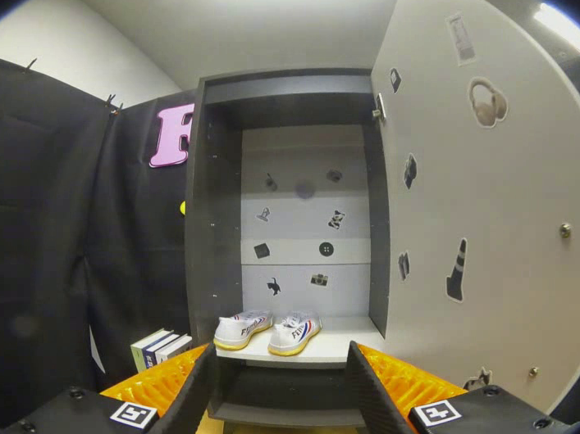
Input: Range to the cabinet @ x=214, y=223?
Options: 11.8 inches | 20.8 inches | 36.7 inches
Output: 20.8 inches
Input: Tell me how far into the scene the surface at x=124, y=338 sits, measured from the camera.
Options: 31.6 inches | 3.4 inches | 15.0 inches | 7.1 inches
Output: 31.6 inches
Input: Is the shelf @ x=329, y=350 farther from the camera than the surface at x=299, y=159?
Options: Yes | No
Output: No
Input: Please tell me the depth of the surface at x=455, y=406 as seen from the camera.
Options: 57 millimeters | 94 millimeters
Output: 57 millimeters
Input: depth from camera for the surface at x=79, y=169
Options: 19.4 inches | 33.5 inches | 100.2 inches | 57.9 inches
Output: 33.5 inches
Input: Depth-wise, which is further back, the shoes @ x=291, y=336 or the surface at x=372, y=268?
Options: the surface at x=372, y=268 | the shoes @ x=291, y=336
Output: the surface at x=372, y=268
